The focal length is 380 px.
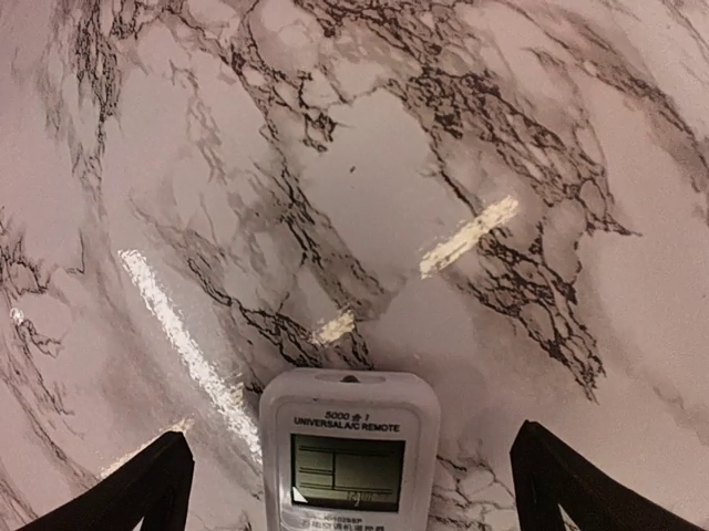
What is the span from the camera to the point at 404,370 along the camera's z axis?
11.3 cm

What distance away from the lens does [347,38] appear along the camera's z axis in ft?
0.370

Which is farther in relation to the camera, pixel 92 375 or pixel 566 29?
pixel 92 375

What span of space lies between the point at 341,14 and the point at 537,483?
0.156 metres

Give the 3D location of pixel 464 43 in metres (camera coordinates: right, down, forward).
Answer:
(0.040, -0.073, 0.109)

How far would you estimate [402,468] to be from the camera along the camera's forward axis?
92 millimetres

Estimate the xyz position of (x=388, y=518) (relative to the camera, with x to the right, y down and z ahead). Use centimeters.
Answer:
(1.2, 7.4, 9.3)

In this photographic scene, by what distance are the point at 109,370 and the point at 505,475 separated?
15.1 cm

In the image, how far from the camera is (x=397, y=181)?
0.368 feet

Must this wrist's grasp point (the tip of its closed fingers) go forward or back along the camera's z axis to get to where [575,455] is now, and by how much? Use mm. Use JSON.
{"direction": "back", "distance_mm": 22}

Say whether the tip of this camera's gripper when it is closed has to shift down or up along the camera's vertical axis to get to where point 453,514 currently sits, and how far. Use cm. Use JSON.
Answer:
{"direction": "down", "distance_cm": 3.8}

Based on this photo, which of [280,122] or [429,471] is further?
[280,122]

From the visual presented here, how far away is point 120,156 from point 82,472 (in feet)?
0.467

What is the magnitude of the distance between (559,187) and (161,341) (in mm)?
143

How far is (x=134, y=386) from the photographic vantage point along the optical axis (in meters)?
0.124

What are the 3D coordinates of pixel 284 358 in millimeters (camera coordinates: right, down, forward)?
(-19, 30, 117)

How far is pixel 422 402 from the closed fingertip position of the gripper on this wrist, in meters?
0.023

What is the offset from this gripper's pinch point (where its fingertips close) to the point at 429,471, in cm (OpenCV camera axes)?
(2.1, 0.7, 0.0)

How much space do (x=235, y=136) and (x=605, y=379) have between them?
0.490ft

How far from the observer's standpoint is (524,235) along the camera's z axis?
0.108 metres

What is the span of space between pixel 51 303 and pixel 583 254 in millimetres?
203

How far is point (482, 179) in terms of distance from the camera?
109mm

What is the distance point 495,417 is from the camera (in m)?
0.110

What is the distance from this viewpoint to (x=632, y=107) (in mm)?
102
